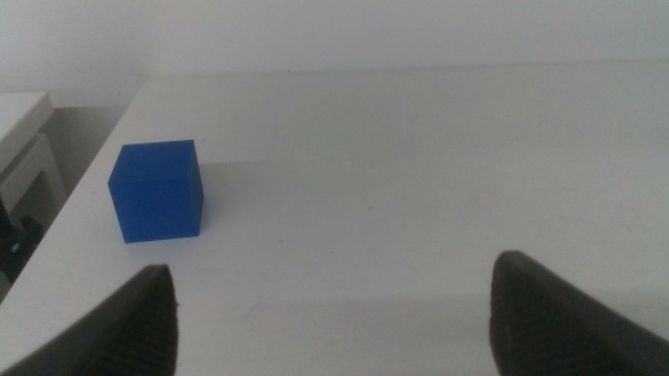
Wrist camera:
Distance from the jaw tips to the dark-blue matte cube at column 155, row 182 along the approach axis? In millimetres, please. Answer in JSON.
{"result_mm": 232}
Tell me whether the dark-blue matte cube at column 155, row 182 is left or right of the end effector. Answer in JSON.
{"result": "left"}
